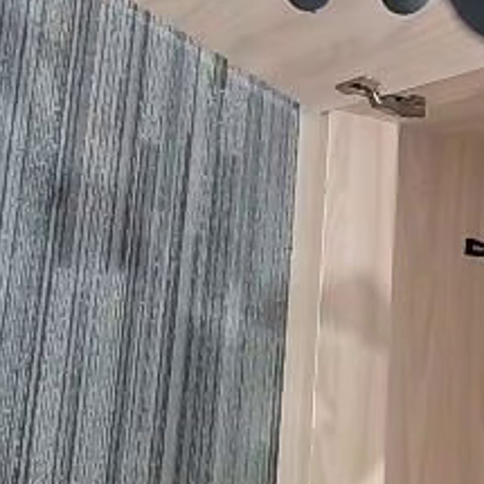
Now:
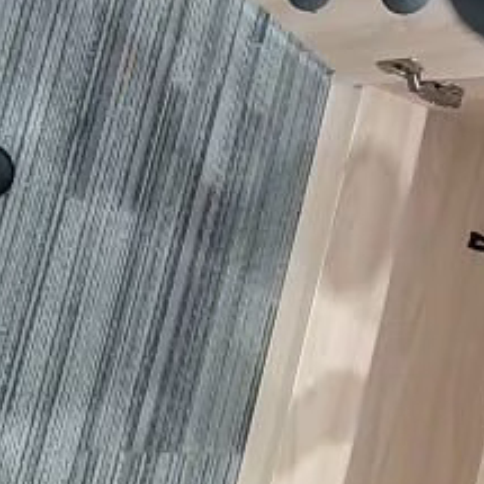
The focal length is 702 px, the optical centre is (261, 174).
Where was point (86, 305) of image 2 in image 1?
[88, 373]
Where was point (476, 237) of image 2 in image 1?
[471, 243]
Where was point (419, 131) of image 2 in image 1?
[394, 146]
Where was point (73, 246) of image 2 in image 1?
[66, 315]
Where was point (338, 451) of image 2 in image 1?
out of view
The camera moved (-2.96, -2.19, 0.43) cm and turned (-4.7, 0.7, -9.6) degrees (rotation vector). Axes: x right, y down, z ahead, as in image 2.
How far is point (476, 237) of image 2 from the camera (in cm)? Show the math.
Same point in image 1: (471, 243)
Lens distortion: small
Corrected for the turn = (471, 243) rotated by (4.7, -0.7, 9.6) degrees = (451, 218)
Shift in x = 451 − 476 = -25 px
Pixels from centre = 451 − 261 = 190 px
Depth = (focal length × move right − pixels from centre × move ahead) ÷ shift = (702 × (-2.96) − 190 × 0.43) ÷ (-25) = (-2077.92 − 81.7) ÷ (-25) = -2159.62 ÷ (-25) = 86.4 cm
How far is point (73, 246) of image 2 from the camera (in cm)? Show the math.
Same point in image 1: (66, 315)
Lens distortion: small
Corrected for the turn = (66, 315) rotated by (4.7, -0.7, 9.6) degrees = (43, 222)
Shift in x = 43 − 73 = -30 px
Pixels from centre = 43 − 261 = -218 px
Depth = (focal length × move right − pixels from centre × move ahead) ÷ shift = (702 × (-2.96) − (-218) × 0.43) ÷ (-30) = (-2077.92 − (-93.74)) ÷ (-30) = -1984.18 ÷ (-30) = 66.1 cm
